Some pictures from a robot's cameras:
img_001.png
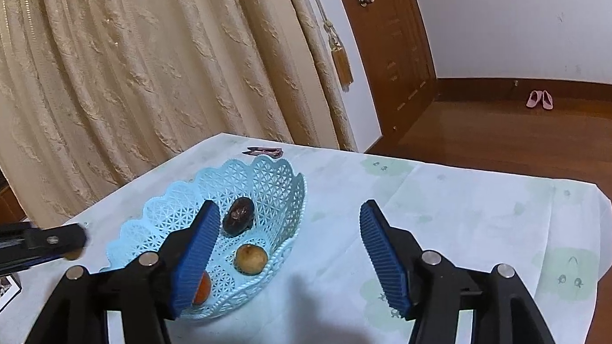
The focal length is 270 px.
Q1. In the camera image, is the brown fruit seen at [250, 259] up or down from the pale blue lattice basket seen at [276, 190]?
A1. down

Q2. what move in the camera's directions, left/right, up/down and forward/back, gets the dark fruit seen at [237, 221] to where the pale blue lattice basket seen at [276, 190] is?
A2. 1.5 in right; 1.1 in up; 0.6 in forward

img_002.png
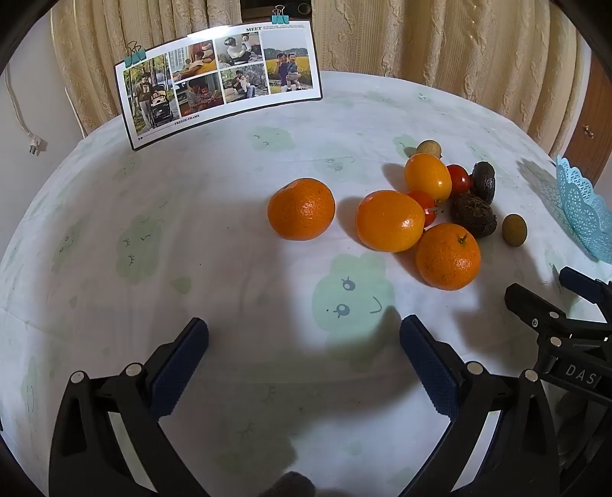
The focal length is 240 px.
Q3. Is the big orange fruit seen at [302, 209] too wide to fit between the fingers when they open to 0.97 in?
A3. yes

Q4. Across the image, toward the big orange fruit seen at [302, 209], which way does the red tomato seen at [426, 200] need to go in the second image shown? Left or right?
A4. left

